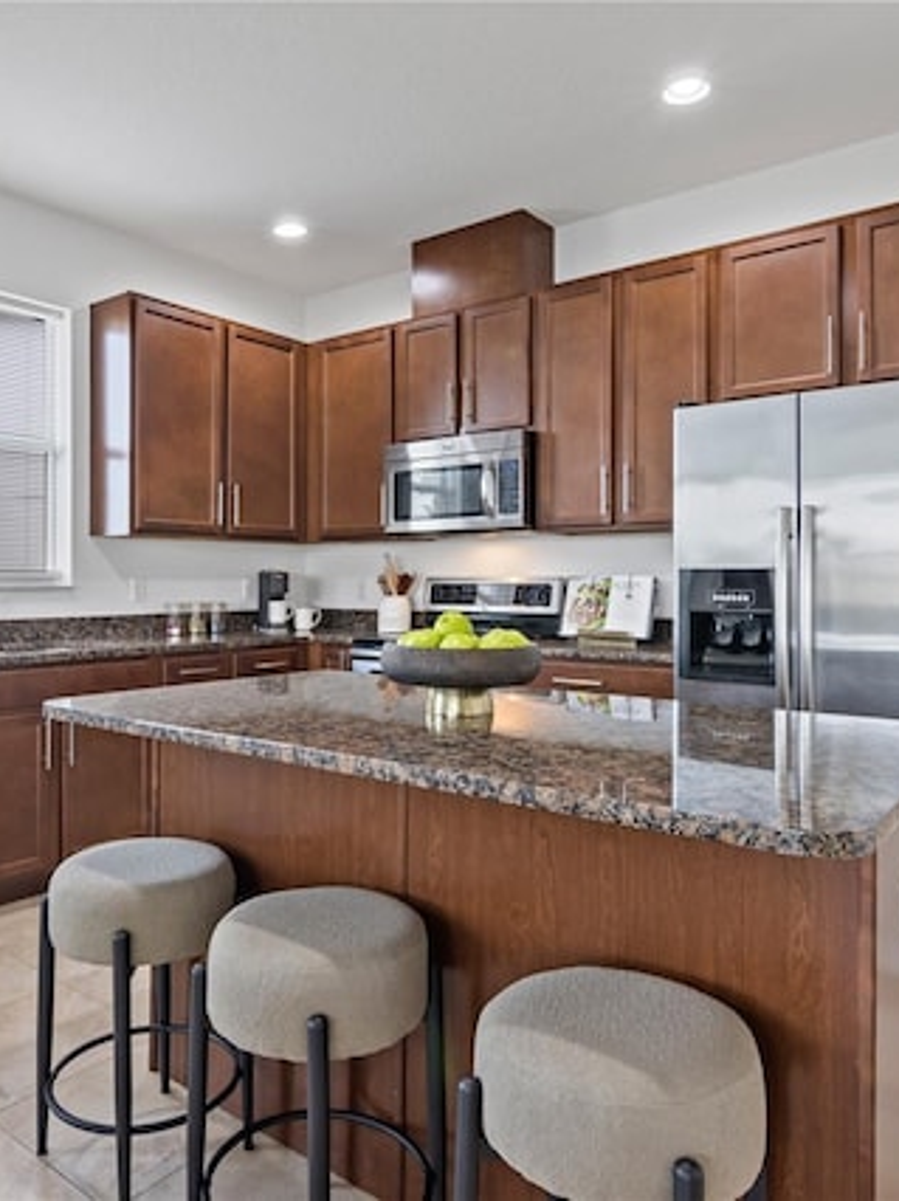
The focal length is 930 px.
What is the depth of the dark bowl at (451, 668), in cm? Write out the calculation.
Edges: (381, 664), (540, 666)
Real span ≈ 29.8 cm
Span in pixels = sqrt((540 - 381)^2 + (666 - 664)^2) = 159 px
Depth = focal length * real span / span in pixels = 930 * 29.8 / 159 = 174.3 cm
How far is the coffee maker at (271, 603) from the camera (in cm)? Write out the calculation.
Edges: (273, 569), (273, 629)
Real span ≈ 32.5 cm
Span in pixels = 629 - 569 = 60 px
Depth = focal length * real span / span in pixels = 930 * 32.5 / 60 = 503.8 cm
